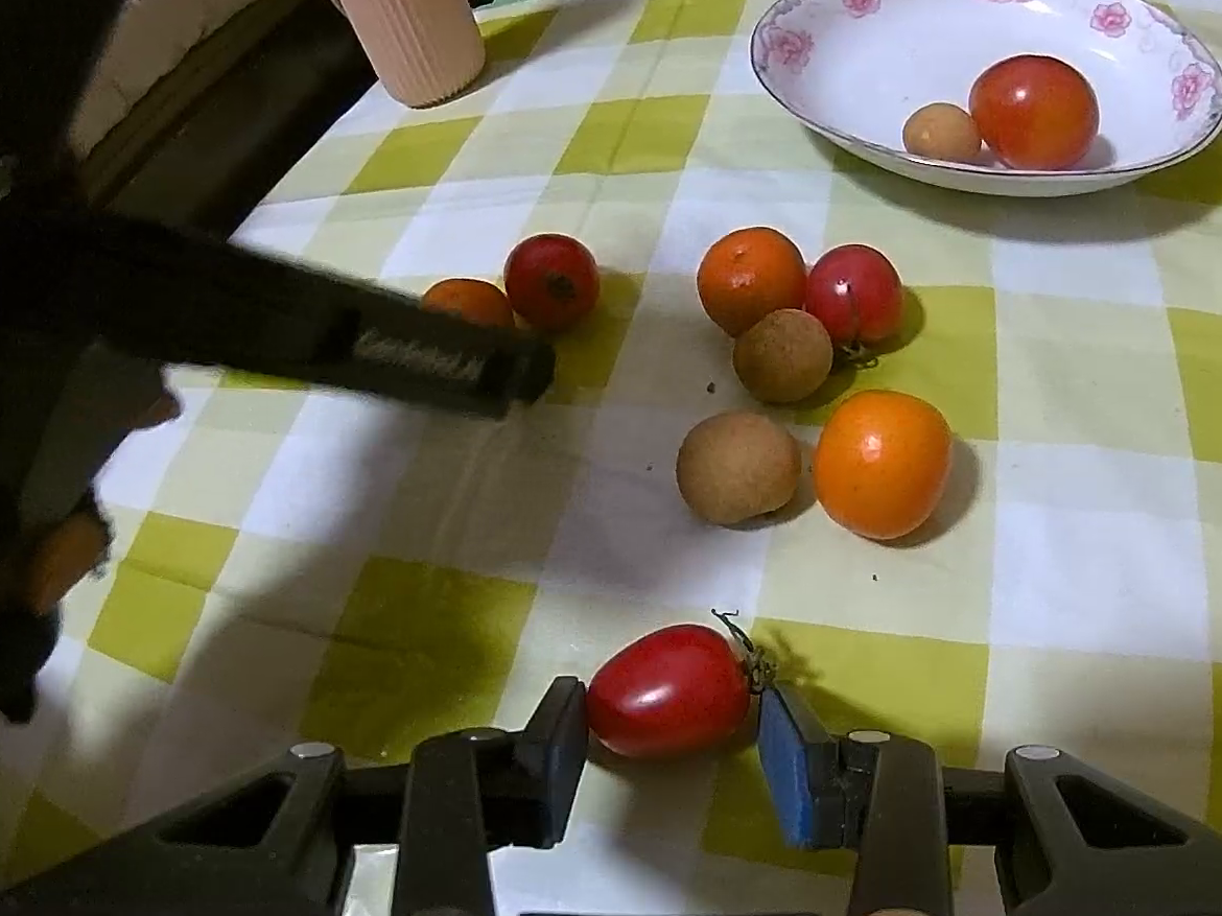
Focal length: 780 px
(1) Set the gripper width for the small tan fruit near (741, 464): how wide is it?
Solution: Roughly 3.0 cm.
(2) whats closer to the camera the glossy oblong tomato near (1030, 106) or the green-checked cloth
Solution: The green-checked cloth.
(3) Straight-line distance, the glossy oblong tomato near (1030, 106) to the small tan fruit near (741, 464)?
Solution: Roughly 14.8 cm.
